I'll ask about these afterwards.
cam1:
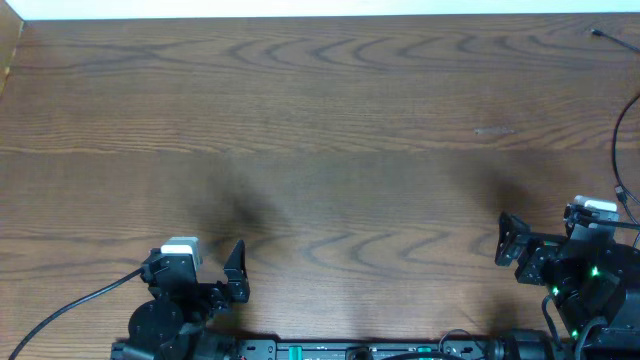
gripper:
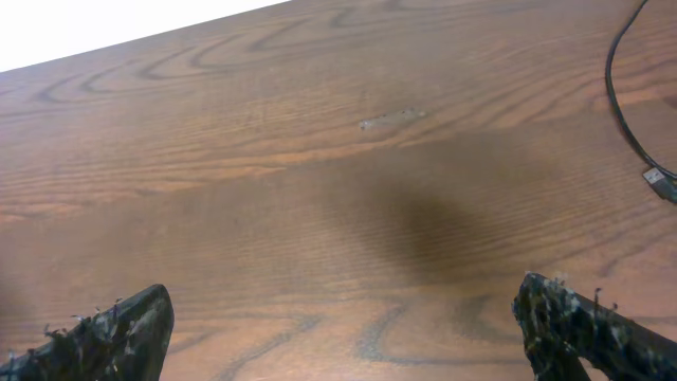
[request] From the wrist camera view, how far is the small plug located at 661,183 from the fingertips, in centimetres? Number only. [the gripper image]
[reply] 39.9
